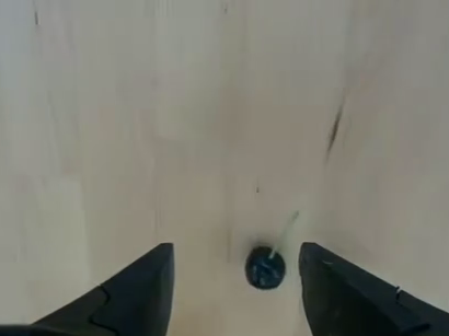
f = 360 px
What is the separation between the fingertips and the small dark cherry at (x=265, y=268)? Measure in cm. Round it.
Around 10 centimeters
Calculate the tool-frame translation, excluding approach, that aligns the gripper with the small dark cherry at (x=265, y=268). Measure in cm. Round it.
2 centimeters to the right, 5 centimeters down
